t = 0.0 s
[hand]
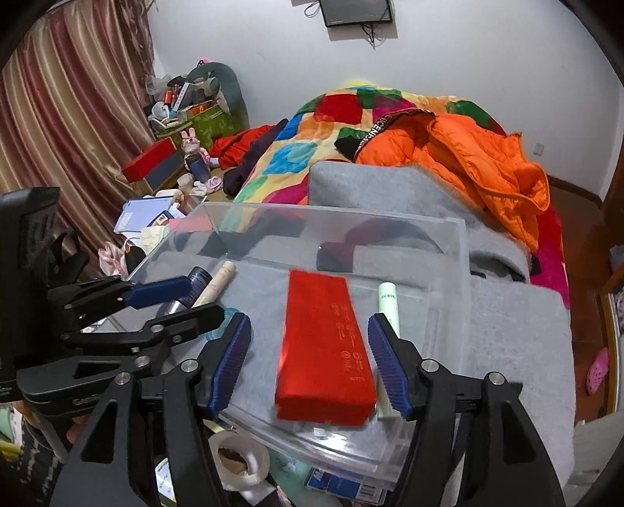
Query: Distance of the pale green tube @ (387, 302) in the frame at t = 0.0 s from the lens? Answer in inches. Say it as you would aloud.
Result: seven inches
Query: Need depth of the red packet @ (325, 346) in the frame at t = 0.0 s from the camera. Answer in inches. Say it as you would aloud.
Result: six inches
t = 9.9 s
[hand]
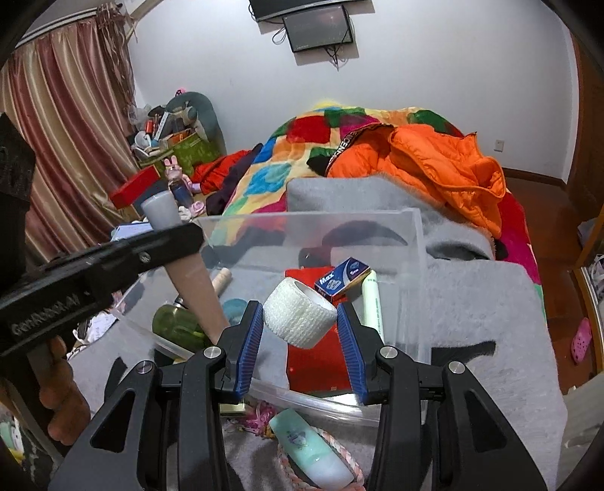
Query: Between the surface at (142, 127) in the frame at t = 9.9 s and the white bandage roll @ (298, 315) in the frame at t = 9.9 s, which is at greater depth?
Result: the surface at (142, 127) in the frame at t = 9.9 s
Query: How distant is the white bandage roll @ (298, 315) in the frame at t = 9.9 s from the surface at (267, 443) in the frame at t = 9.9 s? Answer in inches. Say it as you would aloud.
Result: four inches
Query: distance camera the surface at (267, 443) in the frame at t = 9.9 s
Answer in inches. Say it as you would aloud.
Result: five inches
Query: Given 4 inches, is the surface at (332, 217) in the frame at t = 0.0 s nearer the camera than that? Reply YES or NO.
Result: NO
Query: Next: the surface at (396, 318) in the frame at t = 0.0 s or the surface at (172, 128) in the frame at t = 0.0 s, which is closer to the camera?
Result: the surface at (396, 318) in the frame at t = 0.0 s
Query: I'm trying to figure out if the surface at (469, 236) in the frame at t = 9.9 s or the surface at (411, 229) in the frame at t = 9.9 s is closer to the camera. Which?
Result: the surface at (411, 229) in the frame at t = 9.9 s
